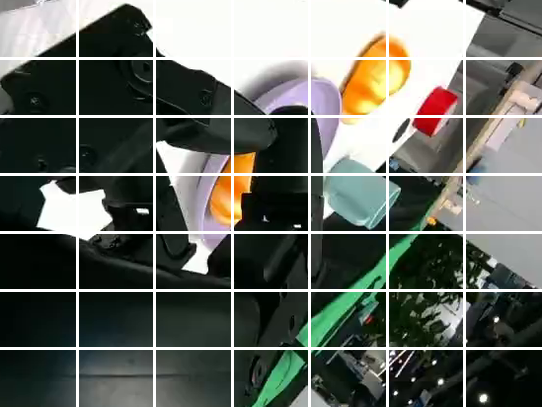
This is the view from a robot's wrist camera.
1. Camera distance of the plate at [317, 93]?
0.37 m.
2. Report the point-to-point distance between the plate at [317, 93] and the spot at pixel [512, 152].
2.23 m.
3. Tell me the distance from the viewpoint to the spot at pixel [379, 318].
4.28 m.
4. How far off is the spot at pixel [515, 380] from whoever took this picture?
4.08 m.
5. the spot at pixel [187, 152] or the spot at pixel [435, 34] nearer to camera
The spot at pixel [187, 152].
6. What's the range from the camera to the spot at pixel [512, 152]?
2.17 m.
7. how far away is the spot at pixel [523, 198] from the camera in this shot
2.27 m.
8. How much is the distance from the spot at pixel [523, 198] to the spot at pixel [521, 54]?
0.81 m.
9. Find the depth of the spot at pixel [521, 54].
2.00 m.
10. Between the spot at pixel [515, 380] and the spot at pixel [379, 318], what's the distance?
1.55 m.
